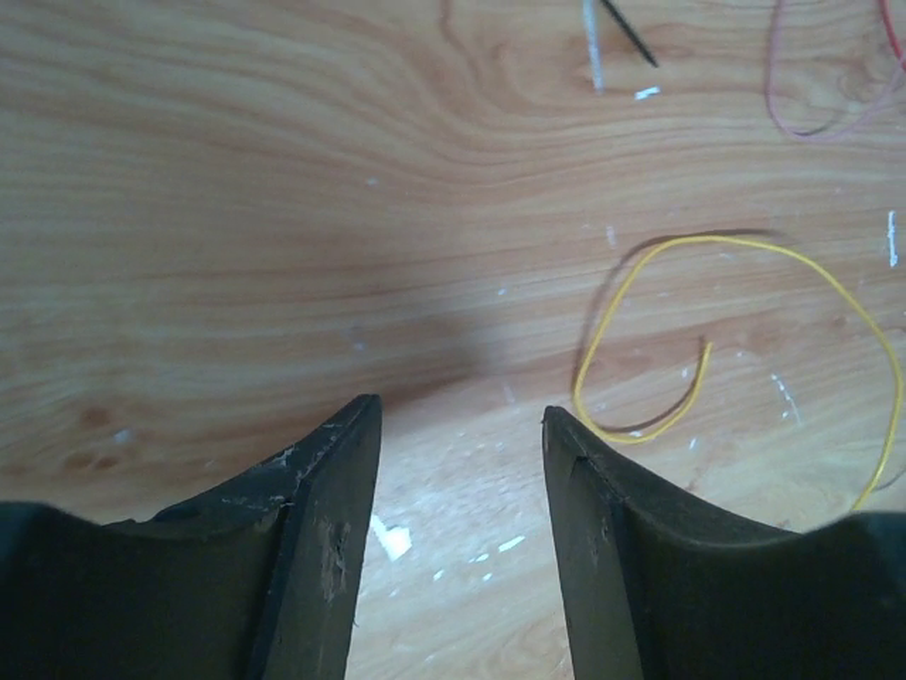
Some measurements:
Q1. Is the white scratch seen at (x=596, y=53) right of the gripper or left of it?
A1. Right

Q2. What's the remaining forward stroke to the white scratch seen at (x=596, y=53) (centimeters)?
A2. 9.2 cm

